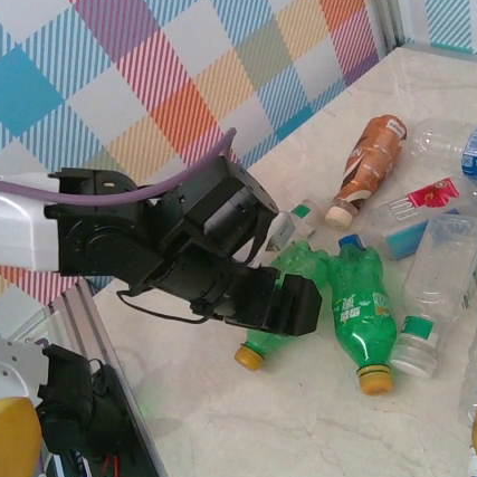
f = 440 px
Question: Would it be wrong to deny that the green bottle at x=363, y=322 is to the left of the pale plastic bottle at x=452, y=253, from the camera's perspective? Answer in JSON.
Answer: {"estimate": "yes"}

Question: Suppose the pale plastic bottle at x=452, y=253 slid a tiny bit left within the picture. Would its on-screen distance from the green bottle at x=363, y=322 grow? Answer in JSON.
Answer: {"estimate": "no"}

